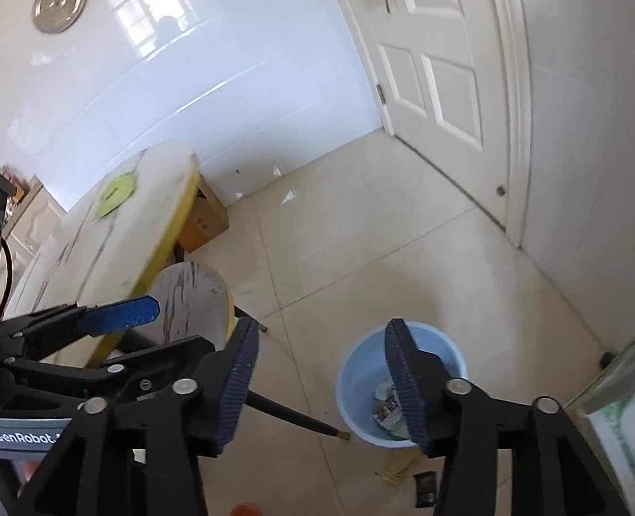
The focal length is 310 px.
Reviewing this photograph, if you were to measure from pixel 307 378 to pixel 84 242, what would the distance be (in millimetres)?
658

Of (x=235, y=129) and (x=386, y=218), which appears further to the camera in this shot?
(x=235, y=129)

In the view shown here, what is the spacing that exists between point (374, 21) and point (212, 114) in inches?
29.40

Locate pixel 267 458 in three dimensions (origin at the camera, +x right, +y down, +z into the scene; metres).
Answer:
(-0.130, 0.529, 0.701)

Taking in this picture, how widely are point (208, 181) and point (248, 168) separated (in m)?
0.199

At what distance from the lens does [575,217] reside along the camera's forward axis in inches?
19.28

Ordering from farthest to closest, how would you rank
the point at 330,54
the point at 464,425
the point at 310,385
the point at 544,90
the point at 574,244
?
the point at 330,54 > the point at 310,385 > the point at 574,244 > the point at 544,90 > the point at 464,425

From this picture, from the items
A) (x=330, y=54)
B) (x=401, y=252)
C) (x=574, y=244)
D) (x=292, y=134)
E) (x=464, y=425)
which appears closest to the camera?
(x=464, y=425)

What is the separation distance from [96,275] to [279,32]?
119.1 cm

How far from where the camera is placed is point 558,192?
0.513 m

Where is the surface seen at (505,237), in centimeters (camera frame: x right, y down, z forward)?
(57.1, -5.9, 83.2)

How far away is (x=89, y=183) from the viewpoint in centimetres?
116.1

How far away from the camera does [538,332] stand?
2.078 feet

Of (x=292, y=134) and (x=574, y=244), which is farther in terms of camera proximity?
(x=292, y=134)

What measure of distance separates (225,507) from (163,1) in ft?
5.570

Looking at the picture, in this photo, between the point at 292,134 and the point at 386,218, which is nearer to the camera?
the point at 386,218

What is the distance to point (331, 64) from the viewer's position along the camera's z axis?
116.5cm

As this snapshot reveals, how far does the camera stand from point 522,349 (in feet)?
2.063

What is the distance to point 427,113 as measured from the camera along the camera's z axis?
0.940m

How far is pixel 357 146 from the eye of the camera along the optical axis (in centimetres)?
141.6

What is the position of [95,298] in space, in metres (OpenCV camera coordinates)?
(-0.203, 0.039, 0.234)

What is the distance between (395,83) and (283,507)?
1.409 metres

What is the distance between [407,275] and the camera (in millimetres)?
899
